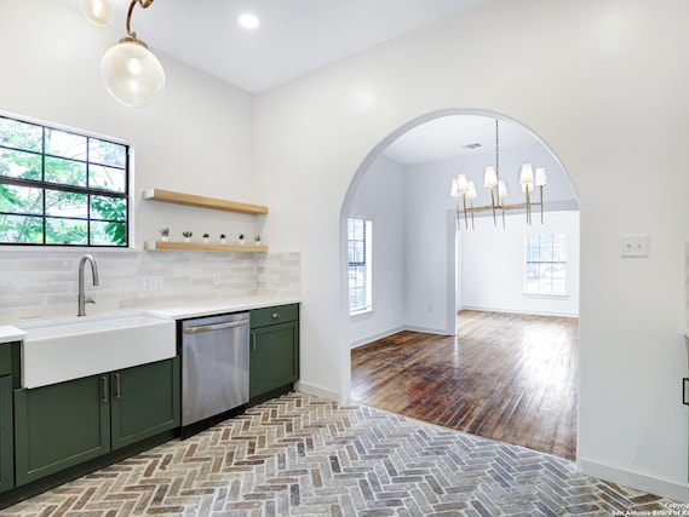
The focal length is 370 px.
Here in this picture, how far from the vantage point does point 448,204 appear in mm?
6643

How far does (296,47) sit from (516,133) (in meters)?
3.54

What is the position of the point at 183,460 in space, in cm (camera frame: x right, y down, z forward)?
(-106, 133, 242)

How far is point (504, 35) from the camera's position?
265 cm

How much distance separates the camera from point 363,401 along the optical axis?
11.5ft

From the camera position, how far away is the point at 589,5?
2356 millimetres

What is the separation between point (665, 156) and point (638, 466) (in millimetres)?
1774

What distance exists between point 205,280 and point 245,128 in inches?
66.7

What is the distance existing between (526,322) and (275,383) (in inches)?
267

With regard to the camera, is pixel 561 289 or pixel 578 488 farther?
pixel 561 289

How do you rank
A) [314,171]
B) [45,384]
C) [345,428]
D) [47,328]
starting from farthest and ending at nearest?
[314,171] → [345,428] → [47,328] → [45,384]

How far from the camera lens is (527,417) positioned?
3231 mm

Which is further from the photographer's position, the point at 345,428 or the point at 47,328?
the point at 345,428

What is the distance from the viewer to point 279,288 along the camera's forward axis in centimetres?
388

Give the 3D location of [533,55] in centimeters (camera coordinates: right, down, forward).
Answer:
(125, -135, 254)

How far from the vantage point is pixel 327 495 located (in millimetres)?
2109

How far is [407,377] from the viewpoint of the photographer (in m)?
4.28

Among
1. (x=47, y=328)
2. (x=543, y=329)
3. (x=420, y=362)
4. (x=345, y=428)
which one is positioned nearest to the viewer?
(x=47, y=328)

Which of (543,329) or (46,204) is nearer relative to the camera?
(46,204)

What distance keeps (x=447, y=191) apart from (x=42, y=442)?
6.17 metres

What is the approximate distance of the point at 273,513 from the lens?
6.37 feet

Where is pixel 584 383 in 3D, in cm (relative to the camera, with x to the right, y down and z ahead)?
(148, 77, 239)

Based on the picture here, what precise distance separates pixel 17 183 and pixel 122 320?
1.18 metres
